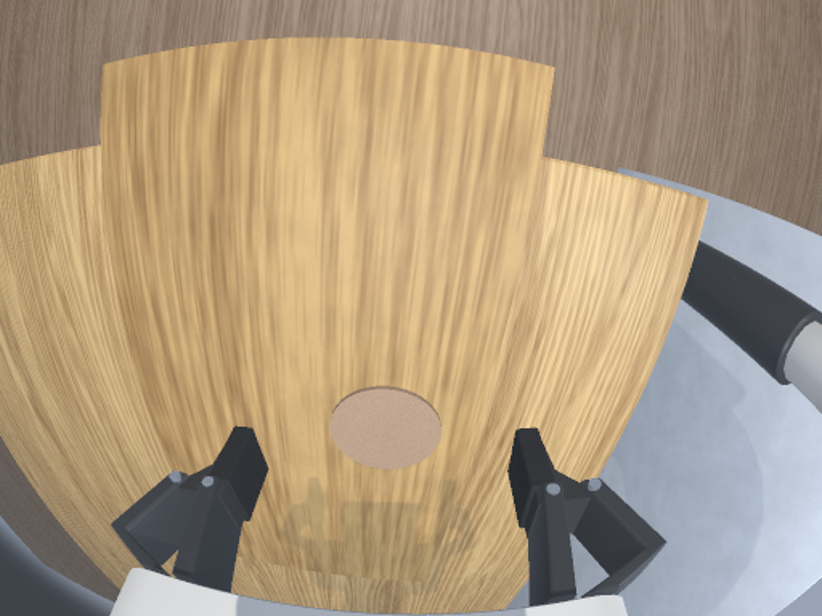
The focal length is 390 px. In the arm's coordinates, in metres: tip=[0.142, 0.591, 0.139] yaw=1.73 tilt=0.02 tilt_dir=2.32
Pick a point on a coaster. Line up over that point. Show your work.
Coaster: pixel (386, 427)
Going straight down, the gripper lands at: (394, 316)
Error right in the image ≈ -0.012 m
Error up in the image ≈ -0.097 m
Image right, in the arm's axes = (cos(yaw), sin(yaw)) = (cos(1.73), sin(1.73)) = (-0.159, 0.987)
Image up, in the arm's axes = (-sin(yaw), cos(yaw)) = (-0.987, -0.159)
Move = error right × image right + error up × image up = -0.012 × (-0.159, 0.987) + (-0.097) × (-0.987, -0.159) = (0.098, 0.004) m
Target = tip + move = (0.142, 0.591) + (0.098, 0.004) = (0.240, 0.595) m
Length of the move = √(0.098² + 0.004²) = 0.098 m
Lined up before moving (within 0.02 m)? 0.098 ≥ 0.02, so no
